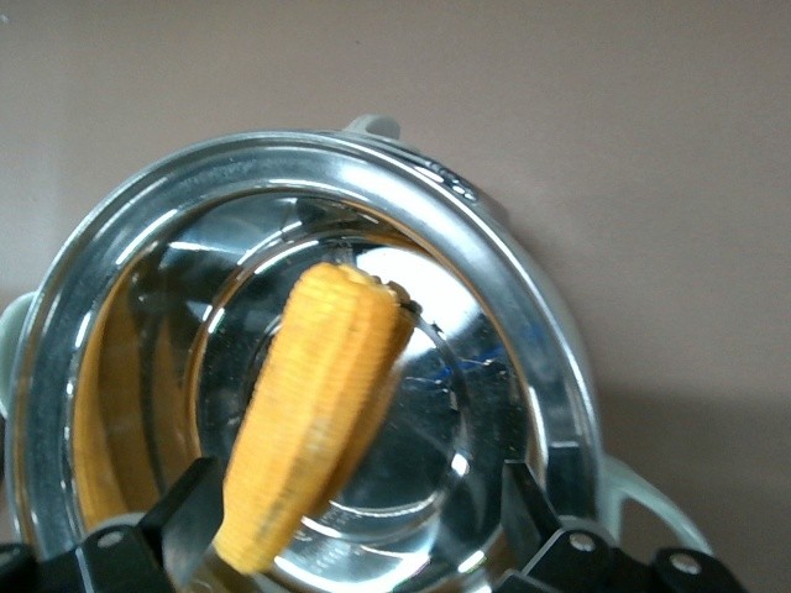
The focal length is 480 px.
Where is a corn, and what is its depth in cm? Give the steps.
Pixel: (330, 352)
Edge pixels: (251, 402), (349, 440)
Apparent span = √((349 − 251)² + (440 − 402)²) = 105 px
Physical span ≈ 4.3 cm
Depth = focal length × physical span ÷ apparent span = 480 × 4.3 ÷ 105 = 19.7 cm
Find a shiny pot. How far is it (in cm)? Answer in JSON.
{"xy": [139, 345], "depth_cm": 22.4}
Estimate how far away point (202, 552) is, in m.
0.13
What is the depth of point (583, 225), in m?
0.26
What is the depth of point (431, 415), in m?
0.23
